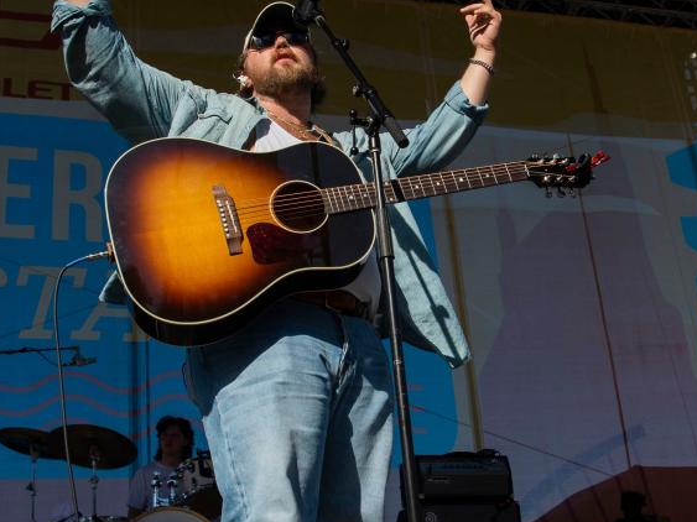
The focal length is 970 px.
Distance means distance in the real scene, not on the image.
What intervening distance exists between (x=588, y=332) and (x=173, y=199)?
201 inches

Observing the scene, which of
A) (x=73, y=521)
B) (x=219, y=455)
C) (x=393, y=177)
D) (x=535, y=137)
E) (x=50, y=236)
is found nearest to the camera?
(x=219, y=455)

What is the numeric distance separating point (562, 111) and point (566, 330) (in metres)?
1.76

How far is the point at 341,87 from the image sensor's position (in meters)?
6.85

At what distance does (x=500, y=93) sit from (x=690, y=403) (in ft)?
8.55

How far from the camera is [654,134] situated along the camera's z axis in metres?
7.37

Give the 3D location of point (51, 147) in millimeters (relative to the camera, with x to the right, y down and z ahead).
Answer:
(-1873, -715, 6247)

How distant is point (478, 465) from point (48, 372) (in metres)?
2.63

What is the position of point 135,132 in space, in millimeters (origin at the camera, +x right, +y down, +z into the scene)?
(-459, -277, 2130)

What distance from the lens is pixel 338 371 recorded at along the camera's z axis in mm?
1810

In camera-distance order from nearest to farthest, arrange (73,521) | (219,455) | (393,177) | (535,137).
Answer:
(219,455) → (393,177) → (73,521) → (535,137)

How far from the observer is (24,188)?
20.0ft

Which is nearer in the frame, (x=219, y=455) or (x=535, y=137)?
(x=219, y=455)

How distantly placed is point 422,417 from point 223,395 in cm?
431

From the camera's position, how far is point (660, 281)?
683cm

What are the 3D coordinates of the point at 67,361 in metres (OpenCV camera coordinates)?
(-1.58, 0.57, 5.57)

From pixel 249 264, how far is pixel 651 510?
5.09m

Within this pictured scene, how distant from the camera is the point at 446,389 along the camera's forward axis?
6125 millimetres

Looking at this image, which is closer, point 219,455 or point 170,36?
point 219,455

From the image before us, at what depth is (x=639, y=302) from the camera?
674cm

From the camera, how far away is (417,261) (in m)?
2.09

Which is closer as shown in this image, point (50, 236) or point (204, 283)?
point (204, 283)

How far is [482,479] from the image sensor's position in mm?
4209
